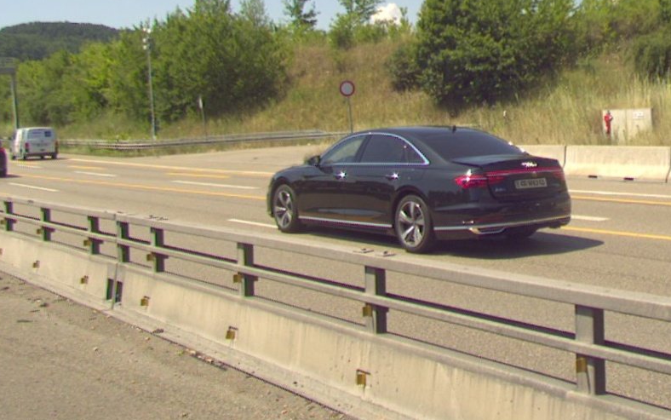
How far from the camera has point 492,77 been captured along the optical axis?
48.3 m

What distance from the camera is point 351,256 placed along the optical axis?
32.8ft

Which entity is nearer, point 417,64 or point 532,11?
point 532,11

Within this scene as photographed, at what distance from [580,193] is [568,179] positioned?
0.22 metres

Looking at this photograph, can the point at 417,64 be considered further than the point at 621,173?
Yes

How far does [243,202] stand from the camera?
59.0 ft

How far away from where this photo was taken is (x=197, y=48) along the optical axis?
192 feet

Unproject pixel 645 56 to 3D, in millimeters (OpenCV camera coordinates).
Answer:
(15117, -7230, 39524)

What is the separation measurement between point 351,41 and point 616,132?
43268 millimetres

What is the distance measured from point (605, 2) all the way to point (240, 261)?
4086 centimetres

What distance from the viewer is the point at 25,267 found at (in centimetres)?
990

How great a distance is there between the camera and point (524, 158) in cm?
880

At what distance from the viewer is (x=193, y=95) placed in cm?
6071

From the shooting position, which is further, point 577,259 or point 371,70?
point 371,70

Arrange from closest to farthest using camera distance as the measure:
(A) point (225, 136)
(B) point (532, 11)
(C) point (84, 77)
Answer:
(B) point (532, 11) < (A) point (225, 136) < (C) point (84, 77)

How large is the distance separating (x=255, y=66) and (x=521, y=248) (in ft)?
173

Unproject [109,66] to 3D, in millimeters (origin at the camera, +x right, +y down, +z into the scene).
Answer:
(-20155, -12709, 80873)

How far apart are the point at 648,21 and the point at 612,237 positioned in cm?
4107

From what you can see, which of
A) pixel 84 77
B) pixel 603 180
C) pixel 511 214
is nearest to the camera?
pixel 603 180

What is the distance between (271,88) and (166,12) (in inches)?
553

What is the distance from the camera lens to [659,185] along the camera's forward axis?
27.0 ft

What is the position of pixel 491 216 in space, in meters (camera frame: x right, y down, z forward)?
(1.67, 0.08, 8.99)

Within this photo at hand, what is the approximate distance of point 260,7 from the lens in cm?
6719
